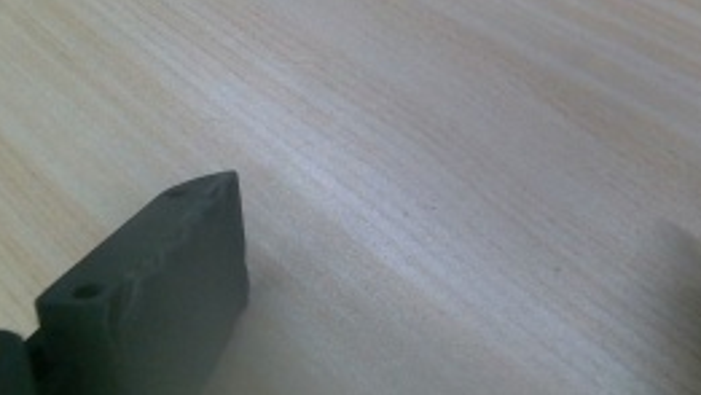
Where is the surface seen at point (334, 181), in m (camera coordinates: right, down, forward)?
(-0.003, -0.003, 0.117)

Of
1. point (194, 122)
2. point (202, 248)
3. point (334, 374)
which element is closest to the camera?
point (202, 248)

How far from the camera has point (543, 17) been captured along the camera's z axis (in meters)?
0.129

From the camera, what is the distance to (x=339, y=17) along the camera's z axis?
13.5 centimetres

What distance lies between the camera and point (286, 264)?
0.364 feet

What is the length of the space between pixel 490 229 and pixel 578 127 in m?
0.030

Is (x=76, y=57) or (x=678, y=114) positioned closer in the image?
(x=678, y=114)

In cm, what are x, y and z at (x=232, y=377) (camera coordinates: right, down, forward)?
(-1.9, 3.0, 10.3)

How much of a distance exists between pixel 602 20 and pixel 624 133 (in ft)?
0.101

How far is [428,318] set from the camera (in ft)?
0.339

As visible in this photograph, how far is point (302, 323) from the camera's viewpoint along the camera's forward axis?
10.6 centimetres

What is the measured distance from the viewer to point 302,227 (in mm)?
114

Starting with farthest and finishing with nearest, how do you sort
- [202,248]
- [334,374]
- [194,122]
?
[194,122]
[334,374]
[202,248]

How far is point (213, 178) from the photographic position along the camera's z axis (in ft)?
0.297

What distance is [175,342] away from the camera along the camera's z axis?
7.4 cm

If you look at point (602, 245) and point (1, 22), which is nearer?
point (602, 245)

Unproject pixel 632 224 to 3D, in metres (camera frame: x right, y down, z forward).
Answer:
(0.054, 0.005, 0.106)

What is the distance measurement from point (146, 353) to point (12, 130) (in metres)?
0.085

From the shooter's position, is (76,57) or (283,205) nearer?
(283,205)

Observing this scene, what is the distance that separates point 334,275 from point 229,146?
36mm

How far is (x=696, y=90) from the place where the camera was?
0.117 meters

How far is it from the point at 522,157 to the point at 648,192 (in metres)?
0.026
